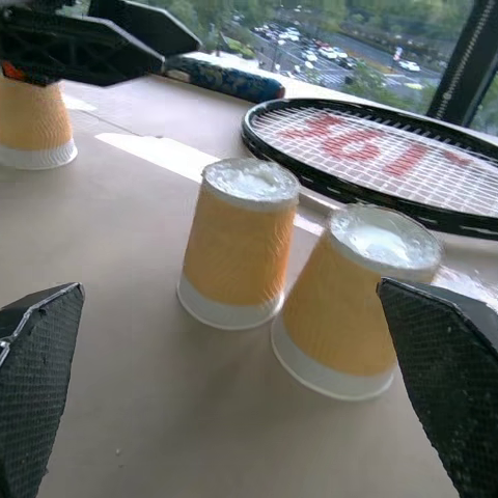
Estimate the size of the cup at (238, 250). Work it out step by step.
Actual size: about 10.1 cm
Opposite edges: (222, 328), (258, 160)
Size in pixels = sqrt((258 - 222)^2 + (328 - 160)^2) = 172 px
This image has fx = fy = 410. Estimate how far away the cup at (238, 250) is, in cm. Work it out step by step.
Depth = focal length * actual size / size in pixels = 410 * 10.1 / 172 = 24.1 cm
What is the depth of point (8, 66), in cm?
20.4
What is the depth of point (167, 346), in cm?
22.8
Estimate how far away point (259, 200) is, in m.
0.204
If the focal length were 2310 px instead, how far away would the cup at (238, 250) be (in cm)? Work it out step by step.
Depth = focal length * actual size / size in pixels = 2310 * 10.1 / 172 = 135.6 cm
